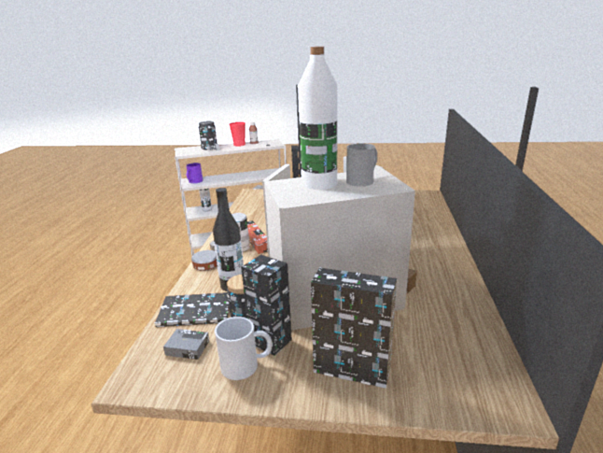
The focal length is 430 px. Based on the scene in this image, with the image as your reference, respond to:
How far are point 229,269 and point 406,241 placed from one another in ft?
1.626

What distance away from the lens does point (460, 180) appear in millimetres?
1564

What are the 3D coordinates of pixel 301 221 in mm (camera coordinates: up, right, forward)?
(9, 1, 960)

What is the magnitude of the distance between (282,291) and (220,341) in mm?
170

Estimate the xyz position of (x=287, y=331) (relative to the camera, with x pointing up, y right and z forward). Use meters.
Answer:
(-0.248, -0.035, 1.010)

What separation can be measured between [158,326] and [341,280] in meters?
0.542

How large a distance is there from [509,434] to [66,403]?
1.713 metres

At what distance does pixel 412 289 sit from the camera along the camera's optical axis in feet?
4.016

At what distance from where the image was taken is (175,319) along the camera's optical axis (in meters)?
1.109

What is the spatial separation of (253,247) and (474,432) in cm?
91.4

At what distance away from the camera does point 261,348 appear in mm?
1008

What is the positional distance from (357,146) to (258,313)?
0.470 meters

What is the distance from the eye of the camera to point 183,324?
1.105m

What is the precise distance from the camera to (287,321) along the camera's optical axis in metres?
1.004

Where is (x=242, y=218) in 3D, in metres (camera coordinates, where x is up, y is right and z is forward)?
(0.026, -0.197, 1.426)

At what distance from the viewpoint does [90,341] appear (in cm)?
212.1

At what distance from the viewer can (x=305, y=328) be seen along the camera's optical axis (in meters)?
1.079

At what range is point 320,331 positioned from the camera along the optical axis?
0.882 meters
